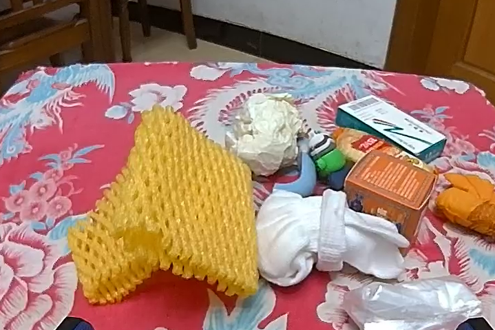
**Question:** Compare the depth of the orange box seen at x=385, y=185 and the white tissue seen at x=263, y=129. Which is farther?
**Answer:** white tissue

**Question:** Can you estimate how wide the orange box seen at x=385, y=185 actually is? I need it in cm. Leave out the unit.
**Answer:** 5.0

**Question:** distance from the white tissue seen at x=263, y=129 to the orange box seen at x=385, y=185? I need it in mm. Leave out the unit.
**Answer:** 97

